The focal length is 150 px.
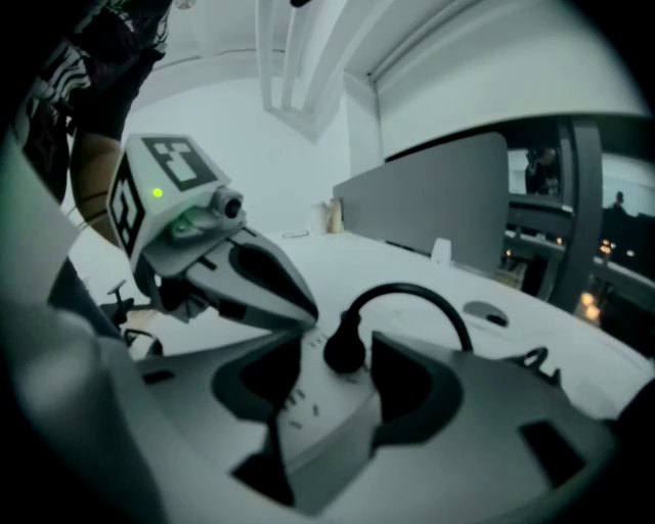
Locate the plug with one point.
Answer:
(345, 345)

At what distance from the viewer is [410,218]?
0.361 meters

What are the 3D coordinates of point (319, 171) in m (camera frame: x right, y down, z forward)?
(-0.115, -0.832, 1.358)

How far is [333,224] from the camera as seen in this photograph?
79.1cm

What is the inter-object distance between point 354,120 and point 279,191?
3.194 feet

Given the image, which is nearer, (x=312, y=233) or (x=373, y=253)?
(x=373, y=253)

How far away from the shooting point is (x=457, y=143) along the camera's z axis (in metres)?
0.194

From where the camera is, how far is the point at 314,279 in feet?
0.925

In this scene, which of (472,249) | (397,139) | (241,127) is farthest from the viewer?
(241,127)

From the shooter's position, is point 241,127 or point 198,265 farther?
point 241,127

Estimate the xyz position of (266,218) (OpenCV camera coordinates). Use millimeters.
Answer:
(-654, -403, 1456)

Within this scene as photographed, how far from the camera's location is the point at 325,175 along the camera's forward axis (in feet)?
3.927

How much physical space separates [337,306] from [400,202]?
335 mm

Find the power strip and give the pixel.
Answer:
(317, 420)

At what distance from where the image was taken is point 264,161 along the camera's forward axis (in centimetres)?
130.4

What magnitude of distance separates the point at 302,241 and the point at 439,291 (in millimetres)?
556

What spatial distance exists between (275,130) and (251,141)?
10.73 inches

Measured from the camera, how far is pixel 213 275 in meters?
0.088

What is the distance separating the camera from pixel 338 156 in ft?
2.990
